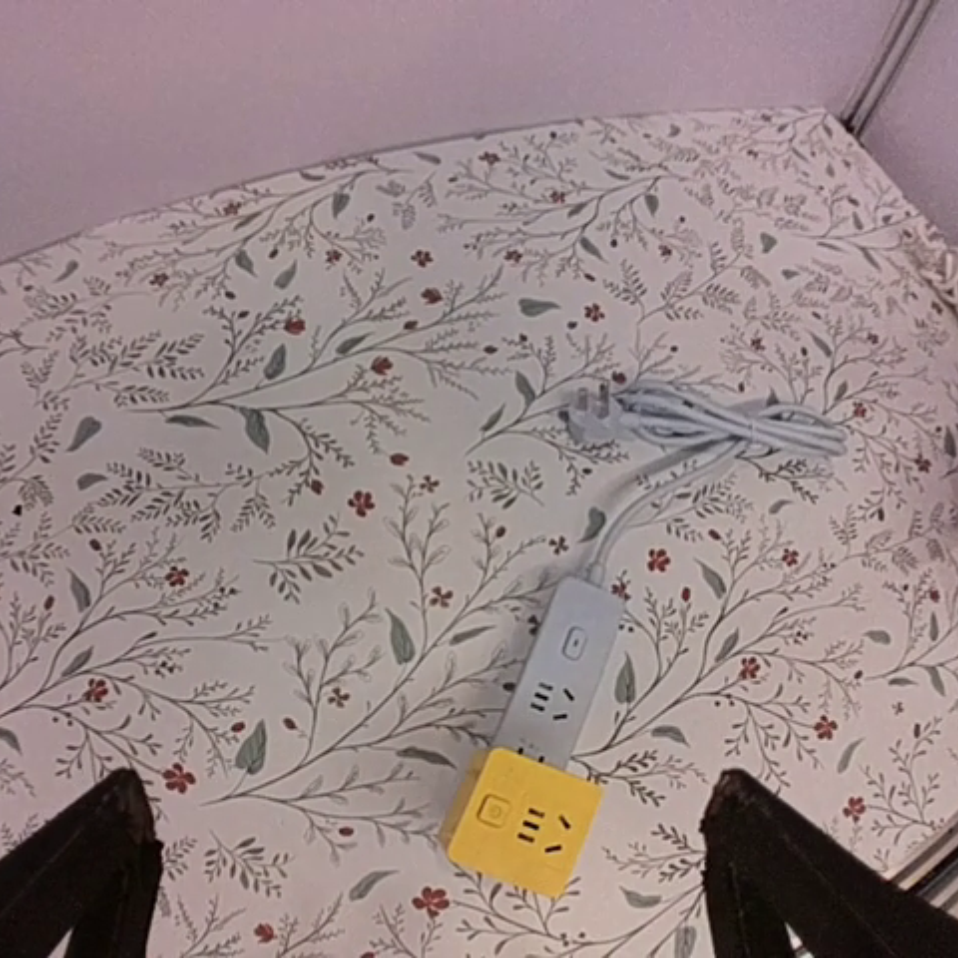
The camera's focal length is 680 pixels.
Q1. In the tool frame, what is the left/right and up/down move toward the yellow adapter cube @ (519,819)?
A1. Right by 1.6 in and down by 7.0 in.

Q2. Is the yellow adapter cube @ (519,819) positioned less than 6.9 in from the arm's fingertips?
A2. No.

